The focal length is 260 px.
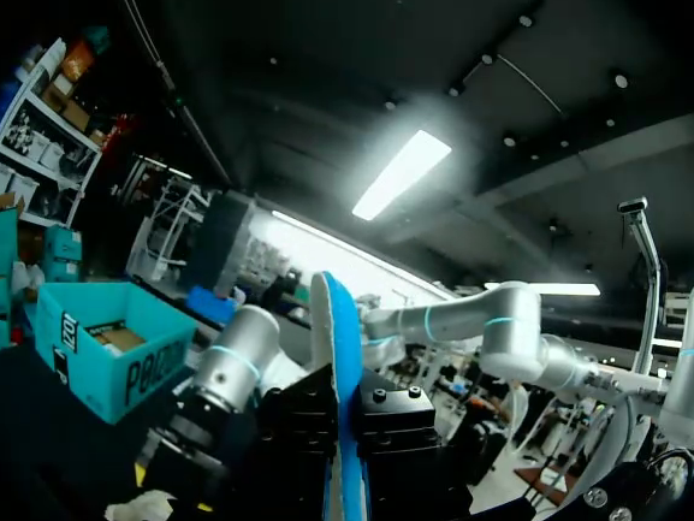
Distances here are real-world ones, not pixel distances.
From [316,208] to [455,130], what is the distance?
3.314 meters

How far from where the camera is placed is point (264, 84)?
235.3 cm

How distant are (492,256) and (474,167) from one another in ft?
7.012

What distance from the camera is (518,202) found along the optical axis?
8.224 feet

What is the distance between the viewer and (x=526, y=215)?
8.615 feet

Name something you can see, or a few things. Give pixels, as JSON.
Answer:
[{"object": "insole", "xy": [340, 343]}]

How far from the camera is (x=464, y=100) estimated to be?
5.506 feet

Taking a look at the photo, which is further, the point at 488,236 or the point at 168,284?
the point at 488,236

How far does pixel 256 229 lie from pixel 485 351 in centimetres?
490.3

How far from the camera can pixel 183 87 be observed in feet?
7.604

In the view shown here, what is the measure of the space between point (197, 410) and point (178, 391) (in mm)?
66

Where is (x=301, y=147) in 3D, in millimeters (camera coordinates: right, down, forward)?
(-661, -1664, 3431)

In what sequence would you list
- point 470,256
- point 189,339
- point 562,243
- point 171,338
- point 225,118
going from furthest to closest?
point 470,256
point 225,118
point 562,243
point 189,339
point 171,338

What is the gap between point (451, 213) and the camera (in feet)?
10.033

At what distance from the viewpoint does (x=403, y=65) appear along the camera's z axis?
1610 mm

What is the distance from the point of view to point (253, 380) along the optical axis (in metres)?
0.356

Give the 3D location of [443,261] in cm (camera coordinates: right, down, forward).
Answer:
(205.0, 0.8, 516.3)

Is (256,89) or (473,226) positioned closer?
(256,89)
